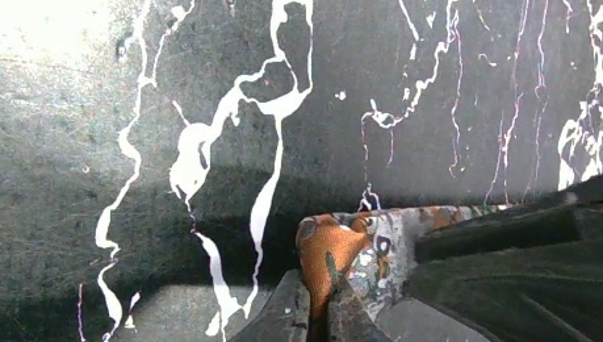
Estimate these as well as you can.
Question: Of the point at (418, 34) and the point at (242, 315), which sits deeper in the scene?
Answer: point at (418, 34)

Question: Tell me how far into the scene the point at (243, 318) sits, measured from the camera. (in cm) No need to be exact.
Answer: 17

Question: Say which is more distant from the camera: the point at (506, 83) or the point at (306, 121).
Answer: point at (506, 83)

Question: Quick sanity check: the point at (308, 195) more than 8.8 cm out from the camera?
Answer: Yes.

